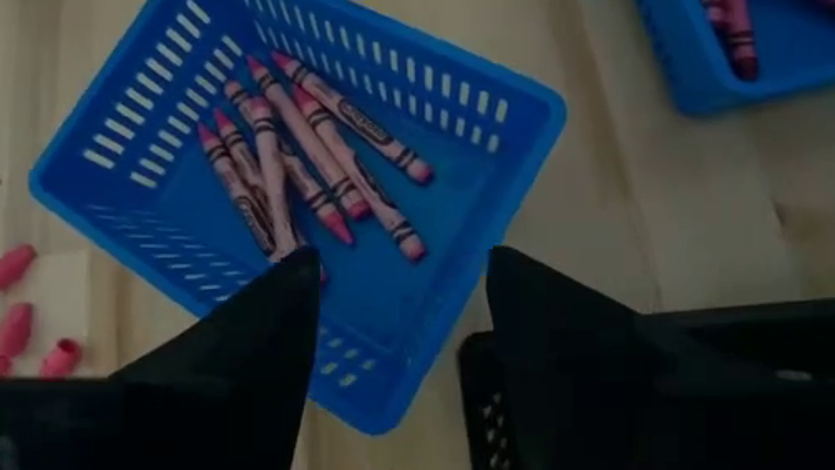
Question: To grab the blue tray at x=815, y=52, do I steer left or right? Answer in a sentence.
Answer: Relative to my fingers, the blue tray at x=815, y=52 is on my right.

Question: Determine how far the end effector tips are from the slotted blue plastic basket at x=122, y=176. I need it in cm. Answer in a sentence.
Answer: The distance from the fingertips to the slotted blue plastic basket at x=122, y=176 is 15.5 centimeters.

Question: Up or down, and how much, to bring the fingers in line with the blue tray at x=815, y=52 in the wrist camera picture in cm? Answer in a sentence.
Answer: To line the gripper up with the blue tray at x=815, y=52 in its own frame, it must move 3.2 centimeters up.

